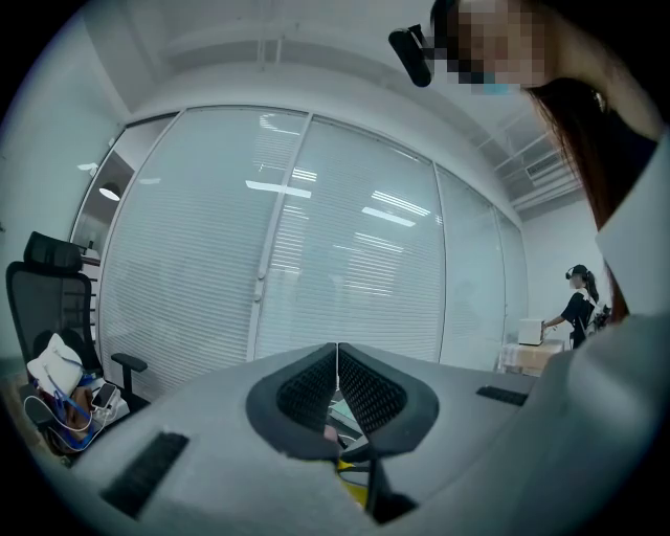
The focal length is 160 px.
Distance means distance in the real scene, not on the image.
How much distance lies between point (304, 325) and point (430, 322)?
745mm

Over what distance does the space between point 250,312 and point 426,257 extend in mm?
1018

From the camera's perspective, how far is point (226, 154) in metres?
0.700

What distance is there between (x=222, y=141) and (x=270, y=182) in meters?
0.492

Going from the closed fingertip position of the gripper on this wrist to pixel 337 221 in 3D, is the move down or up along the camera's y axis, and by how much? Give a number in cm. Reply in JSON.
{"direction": "up", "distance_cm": 28.8}

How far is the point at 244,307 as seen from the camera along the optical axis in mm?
629

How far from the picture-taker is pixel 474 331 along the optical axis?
945 mm

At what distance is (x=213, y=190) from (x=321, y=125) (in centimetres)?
85.2

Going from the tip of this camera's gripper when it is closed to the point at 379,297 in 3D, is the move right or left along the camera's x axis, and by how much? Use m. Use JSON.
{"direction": "right", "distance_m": 0.218}

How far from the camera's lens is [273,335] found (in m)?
0.638

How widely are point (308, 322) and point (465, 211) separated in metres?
1.518

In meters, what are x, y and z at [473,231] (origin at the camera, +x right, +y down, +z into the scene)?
(1.201, -0.303, 1.101)

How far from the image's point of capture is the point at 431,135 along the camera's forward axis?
1.211m

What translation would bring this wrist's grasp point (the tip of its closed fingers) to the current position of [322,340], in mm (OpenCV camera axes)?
(-66, 289, 577)

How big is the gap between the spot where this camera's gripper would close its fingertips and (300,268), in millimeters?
631

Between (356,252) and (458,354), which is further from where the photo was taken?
(458,354)

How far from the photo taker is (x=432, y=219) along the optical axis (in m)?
0.983

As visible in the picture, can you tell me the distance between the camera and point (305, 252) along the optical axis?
0.733 meters

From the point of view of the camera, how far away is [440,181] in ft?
3.571

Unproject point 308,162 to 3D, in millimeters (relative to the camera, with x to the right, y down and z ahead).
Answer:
(-159, -607, 818)

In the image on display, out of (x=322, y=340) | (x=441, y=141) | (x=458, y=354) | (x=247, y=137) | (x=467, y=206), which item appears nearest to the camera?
(x=322, y=340)

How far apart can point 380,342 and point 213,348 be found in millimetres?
808

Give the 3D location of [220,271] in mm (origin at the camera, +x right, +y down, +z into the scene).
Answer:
(-521, 23, 623)

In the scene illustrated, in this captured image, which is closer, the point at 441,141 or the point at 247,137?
the point at 247,137

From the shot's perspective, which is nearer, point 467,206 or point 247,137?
point 247,137

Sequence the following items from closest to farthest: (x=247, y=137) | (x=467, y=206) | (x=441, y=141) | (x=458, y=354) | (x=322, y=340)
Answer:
(x=322, y=340) < (x=247, y=137) < (x=458, y=354) < (x=467, y=206) < (x=441, y=141)

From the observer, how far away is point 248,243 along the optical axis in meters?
0.674
